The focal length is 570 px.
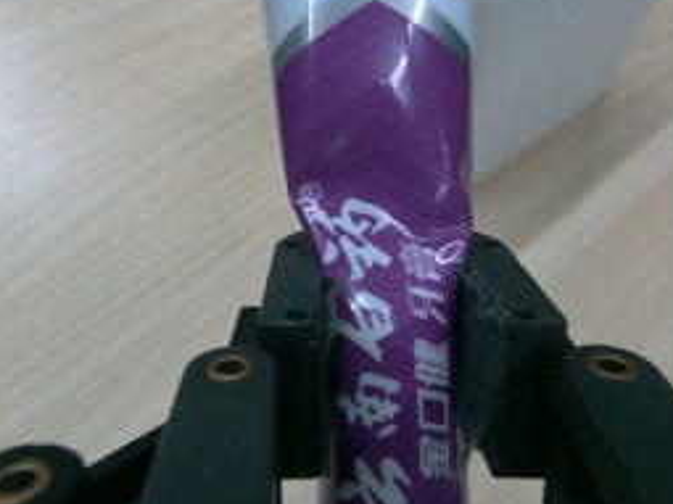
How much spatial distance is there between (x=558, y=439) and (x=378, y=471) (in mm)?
24

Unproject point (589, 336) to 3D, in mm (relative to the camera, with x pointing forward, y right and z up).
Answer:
(231, 102, -34)

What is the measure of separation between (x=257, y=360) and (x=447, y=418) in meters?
0.030

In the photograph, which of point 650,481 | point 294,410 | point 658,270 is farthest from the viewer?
point 658,270

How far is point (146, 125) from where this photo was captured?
29.2cm

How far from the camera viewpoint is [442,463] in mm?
79

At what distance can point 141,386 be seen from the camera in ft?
0.720

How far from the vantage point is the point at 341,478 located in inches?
3.17

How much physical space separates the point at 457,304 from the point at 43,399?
19.1 centimetres

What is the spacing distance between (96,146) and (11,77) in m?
0.078

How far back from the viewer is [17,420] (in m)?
0.213

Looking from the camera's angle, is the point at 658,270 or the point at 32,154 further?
the point at 32,154

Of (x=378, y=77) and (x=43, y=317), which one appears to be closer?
(x=378, y=77)

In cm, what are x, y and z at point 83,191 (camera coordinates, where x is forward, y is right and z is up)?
(26.9, -11.9, 2.9)

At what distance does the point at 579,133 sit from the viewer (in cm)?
29.0

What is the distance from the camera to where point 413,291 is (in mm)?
80

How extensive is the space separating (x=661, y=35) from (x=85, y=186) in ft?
1.095

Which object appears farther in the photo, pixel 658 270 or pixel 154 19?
pixel 154 19

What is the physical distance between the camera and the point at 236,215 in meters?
0.262

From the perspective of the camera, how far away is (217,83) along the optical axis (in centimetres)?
30.8

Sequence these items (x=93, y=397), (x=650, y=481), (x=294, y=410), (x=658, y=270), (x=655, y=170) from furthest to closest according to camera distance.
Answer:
(x=655, y=170), (x=658, y=270), (x=93, y=397), (x=294, y=410), (x=650, y=481)

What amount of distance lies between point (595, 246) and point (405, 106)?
20.5 cm

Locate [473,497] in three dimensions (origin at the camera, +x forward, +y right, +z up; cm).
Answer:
(19.9, 4.7, -8.5)
